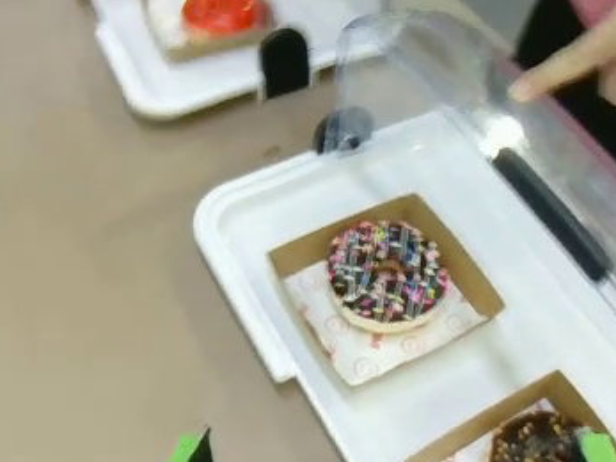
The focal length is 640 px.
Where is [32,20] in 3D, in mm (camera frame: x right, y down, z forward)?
(-349, -265, 732)

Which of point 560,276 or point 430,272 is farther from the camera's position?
point 560,276

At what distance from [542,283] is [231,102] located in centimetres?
35.1

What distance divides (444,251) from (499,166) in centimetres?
18.1

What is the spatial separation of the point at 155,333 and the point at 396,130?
0.280 meters

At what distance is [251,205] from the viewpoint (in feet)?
1.788

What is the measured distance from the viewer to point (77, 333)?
0.488 m

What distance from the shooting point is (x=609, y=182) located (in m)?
0.349

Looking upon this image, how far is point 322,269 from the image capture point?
1.710 ft

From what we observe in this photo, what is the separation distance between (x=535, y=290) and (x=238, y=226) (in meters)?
0.256

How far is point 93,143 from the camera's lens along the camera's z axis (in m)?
0.608

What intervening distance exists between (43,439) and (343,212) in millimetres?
309

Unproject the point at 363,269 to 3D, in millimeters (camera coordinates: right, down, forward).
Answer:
(41, 29, 482)

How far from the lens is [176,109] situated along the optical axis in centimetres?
60.1

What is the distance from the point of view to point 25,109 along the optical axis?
63.7cm

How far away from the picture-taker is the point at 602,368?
0.474 metres

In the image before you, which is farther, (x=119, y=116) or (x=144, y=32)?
(x=144, y=32)

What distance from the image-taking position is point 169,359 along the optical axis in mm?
478

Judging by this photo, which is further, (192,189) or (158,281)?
(192,189)

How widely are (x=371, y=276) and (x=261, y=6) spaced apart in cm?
37.1

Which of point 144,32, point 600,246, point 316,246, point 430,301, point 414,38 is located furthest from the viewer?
point 144,32

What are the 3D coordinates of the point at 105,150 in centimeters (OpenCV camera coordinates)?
(-19.7, -7.9, 60.3)

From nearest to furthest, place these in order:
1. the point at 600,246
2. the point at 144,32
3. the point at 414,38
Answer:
the point at 600,246 → the point at 414,38 → the point at 144,32
